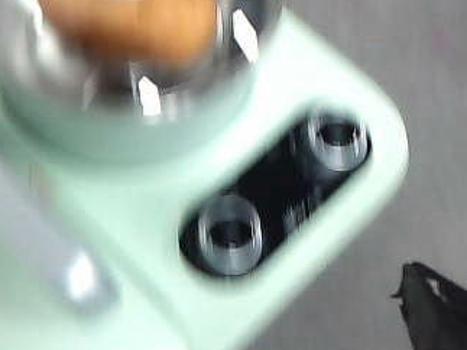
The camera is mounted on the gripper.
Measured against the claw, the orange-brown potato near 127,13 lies left.
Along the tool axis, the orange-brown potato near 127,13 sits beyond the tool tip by 0.21 m.
